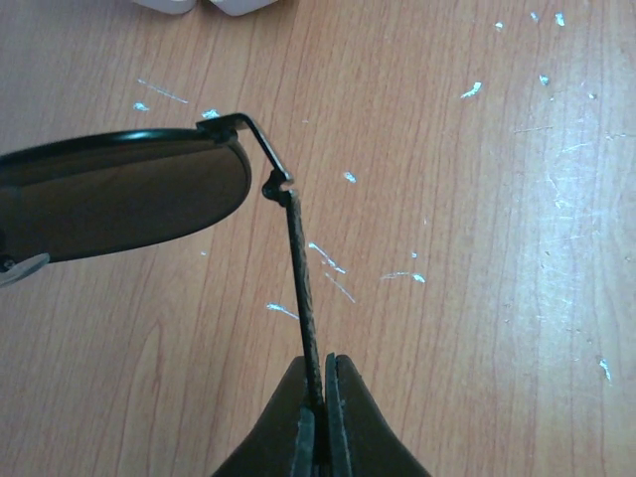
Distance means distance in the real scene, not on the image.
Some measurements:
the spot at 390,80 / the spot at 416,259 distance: 8.4 centimetres
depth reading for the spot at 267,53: 18.8 centimetres
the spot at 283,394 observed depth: 7.3 centimetres
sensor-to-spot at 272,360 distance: 17.1 centimetres
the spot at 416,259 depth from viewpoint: 17.0 centimetres
